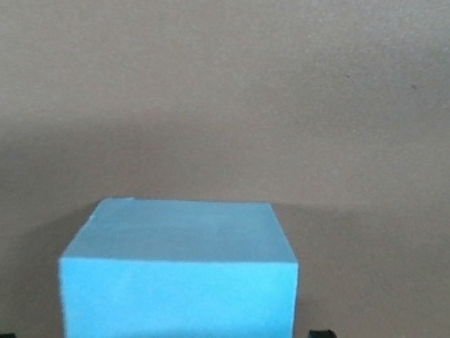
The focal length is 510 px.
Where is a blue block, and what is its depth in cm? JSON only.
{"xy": [178, 288], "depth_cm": 12.6}
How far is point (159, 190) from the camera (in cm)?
18.3
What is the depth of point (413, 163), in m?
0.181
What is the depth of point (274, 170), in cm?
18.1
